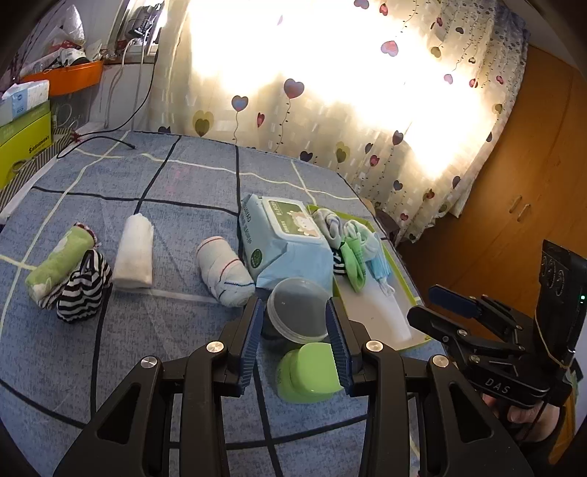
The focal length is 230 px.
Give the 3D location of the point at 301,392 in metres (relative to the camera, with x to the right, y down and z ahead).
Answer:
(0.008, 0.118, 0.155)

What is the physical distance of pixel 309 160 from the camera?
0.714 meters

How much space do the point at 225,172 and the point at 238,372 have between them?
438 mm

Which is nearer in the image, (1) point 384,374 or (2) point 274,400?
(1) point 384,374

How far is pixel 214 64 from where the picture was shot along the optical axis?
421 millimetres

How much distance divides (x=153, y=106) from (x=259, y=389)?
645mm

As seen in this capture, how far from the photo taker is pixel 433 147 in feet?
2.461

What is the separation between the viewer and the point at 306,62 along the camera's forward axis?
0.503 meters

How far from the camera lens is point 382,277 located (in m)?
0.367

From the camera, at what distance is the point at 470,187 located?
787mm

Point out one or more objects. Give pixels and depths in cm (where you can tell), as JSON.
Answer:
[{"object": "clear round plastic container", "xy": [299, 312]}, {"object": "green rounded lid", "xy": [310, 371], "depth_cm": 16.2}, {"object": "green roll", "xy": [59, 262]}, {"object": "plain white roll", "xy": [134, 252], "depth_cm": 20.9}, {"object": "blue checked bed cover", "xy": [176, 205], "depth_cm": 31.1}]

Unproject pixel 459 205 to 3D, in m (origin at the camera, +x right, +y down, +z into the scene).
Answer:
(0.798, -0.194, 0.841)

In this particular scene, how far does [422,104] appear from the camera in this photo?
2.139 ft

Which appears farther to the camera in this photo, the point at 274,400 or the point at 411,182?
the point at 411,182

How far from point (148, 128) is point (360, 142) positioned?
2.178ft

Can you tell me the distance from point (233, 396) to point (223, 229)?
27.1 cm

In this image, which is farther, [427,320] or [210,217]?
[210,217]

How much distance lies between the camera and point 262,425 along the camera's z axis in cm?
15.8
